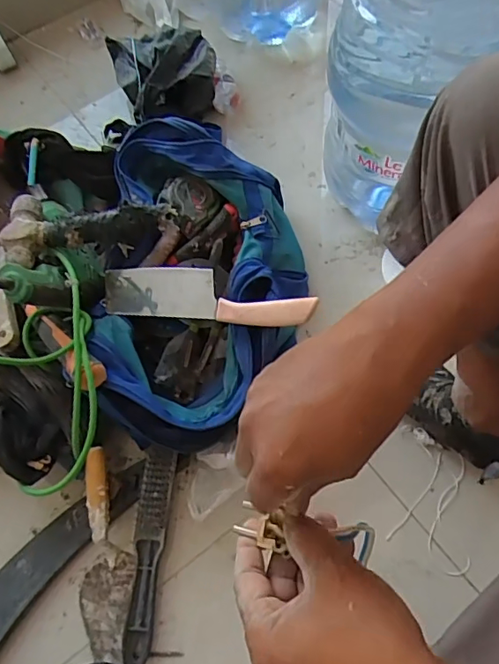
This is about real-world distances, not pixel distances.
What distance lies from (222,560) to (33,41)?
1.030 meters

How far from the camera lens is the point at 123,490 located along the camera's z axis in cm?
66.5

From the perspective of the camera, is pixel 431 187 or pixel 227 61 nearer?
pixel 431 187

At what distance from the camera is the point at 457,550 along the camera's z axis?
0.626 meters

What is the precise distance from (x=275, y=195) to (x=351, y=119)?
0.199 metres

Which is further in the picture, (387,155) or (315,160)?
(315,160)

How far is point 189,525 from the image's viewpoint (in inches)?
25.87

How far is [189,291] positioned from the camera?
0.647 metres

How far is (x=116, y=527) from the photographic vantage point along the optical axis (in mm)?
664

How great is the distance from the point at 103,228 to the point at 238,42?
0.592 meters

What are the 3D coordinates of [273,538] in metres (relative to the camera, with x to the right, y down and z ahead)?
(0.016, 0.131, 0.338)

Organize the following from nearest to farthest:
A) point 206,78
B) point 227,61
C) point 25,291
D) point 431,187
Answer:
point 431,187, point 25,291, point 206,78, point 227,61

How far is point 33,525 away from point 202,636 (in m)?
0.249

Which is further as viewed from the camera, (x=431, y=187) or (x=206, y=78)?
(x=206, y=78)

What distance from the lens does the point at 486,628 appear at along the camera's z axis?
1.331ft

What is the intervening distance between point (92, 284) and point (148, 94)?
38.2 cm

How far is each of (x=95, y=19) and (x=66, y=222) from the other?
670 mm

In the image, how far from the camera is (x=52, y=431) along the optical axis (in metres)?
0.639

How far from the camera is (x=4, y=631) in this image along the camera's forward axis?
0.608 m

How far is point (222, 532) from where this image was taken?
644mm

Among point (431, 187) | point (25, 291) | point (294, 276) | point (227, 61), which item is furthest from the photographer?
point (227, 61)

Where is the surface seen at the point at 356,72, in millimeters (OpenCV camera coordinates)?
(123, -298, 588)

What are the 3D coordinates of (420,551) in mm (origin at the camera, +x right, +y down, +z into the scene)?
(203, 260, 630)
